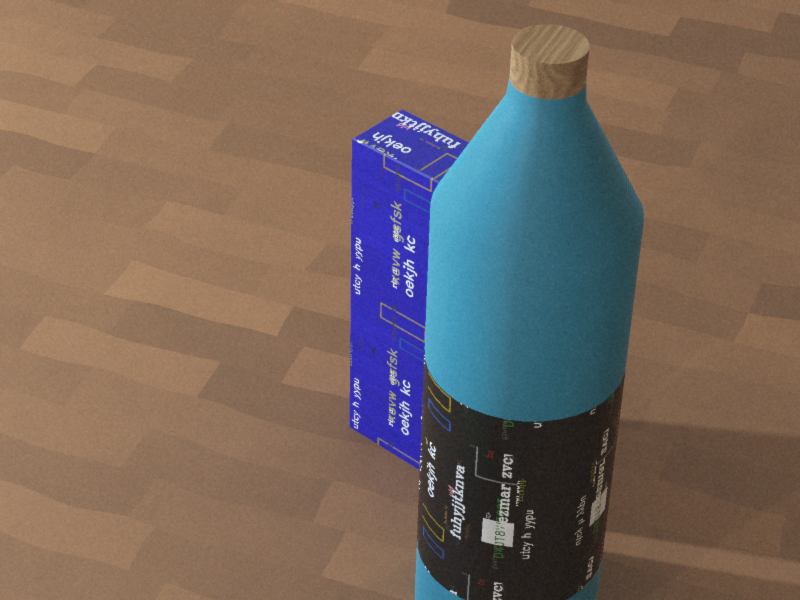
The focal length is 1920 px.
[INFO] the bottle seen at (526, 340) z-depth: 78 cm
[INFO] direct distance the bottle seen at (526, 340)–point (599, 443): 8 cm
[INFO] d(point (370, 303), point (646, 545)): 18 cm
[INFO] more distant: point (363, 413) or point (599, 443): point (363, 413)
